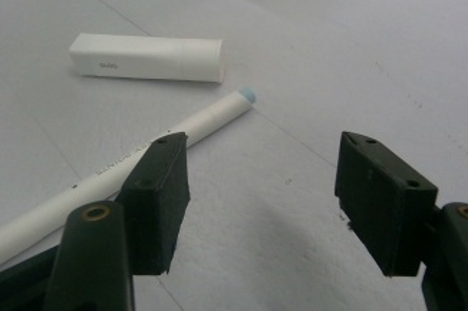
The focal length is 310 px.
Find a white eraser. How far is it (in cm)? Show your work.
Position in the image: (109, 56)
Opposite edges: (70, 53), (221, 61)
Apparent size = √((221 − 70)² + (61 − 53)²) = 151 px
Real size ≈ 8.7 cm
Depth = focal length × real size ÷ apparent size = 310 × 8.7 ÷ 151 = 17.9 cm
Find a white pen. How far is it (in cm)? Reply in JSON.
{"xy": [42, 221], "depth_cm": 12.8}
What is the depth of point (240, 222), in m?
0.135
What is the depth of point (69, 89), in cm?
18.6
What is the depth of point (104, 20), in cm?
23.1
